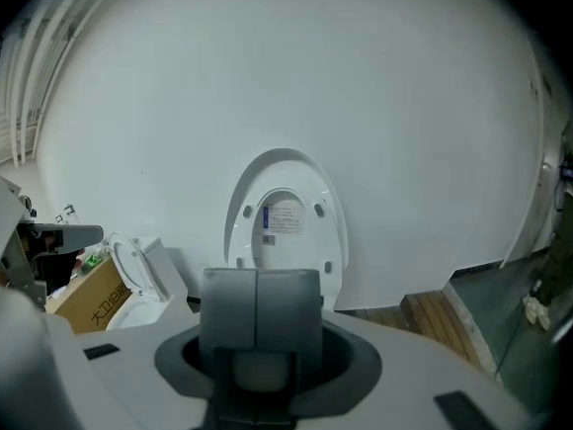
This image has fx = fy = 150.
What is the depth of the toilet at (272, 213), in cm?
47.8
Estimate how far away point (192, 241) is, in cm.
77.0
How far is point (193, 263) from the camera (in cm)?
85.8
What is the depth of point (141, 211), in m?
0.72
